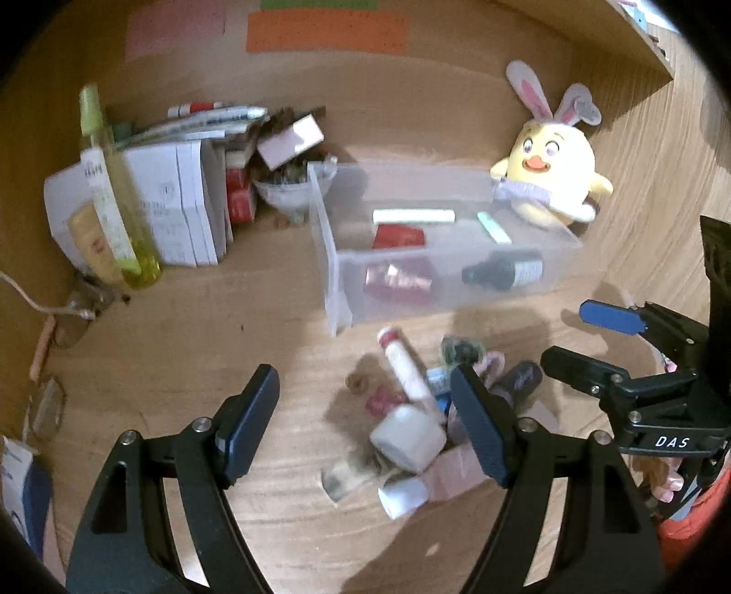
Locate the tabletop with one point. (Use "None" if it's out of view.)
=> x=182, y=329
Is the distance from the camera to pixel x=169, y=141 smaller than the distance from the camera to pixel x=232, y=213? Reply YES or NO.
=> YES
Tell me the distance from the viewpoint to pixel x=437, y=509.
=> The range from the camera to pixel x=437, y=509 is 13.0 cm.
